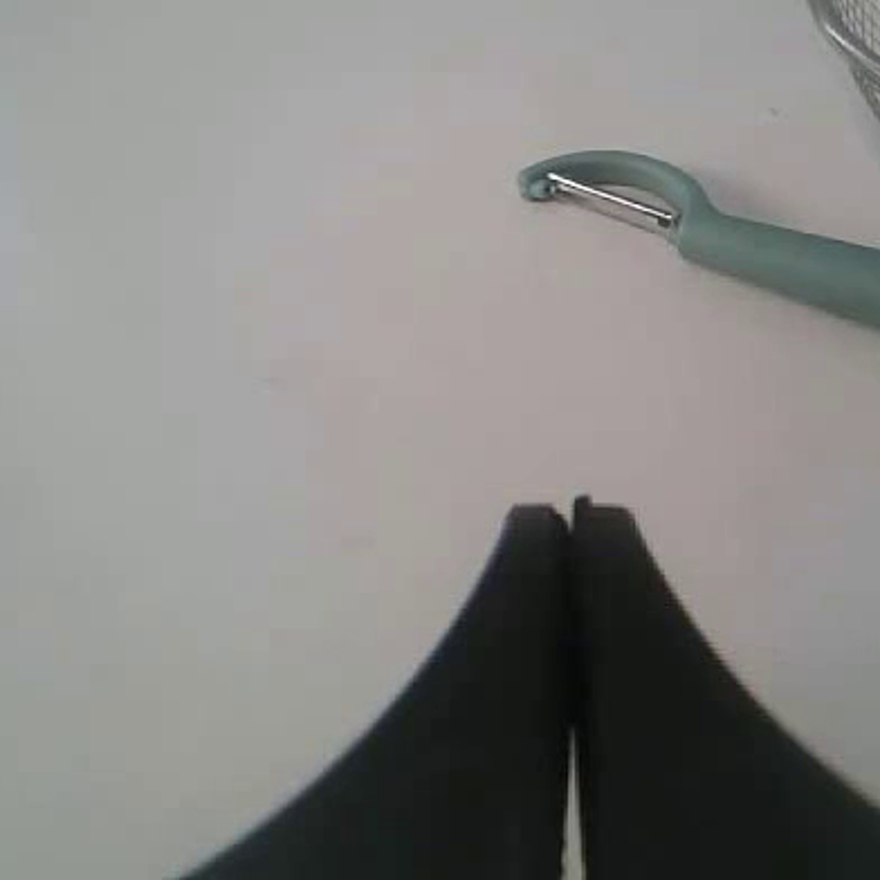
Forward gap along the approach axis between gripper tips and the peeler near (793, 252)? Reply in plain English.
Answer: The remaining forward travel before the fingers are even with the peeler near (793, 252) is 206 millimeters.
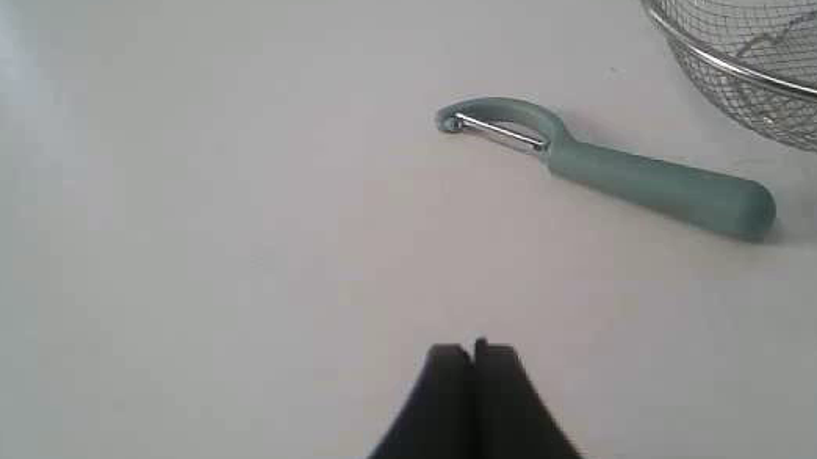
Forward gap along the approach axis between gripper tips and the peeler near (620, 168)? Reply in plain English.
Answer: The remaining forward travel before the fingers are even with the peeler near (620, 168) is 207 millimeters.
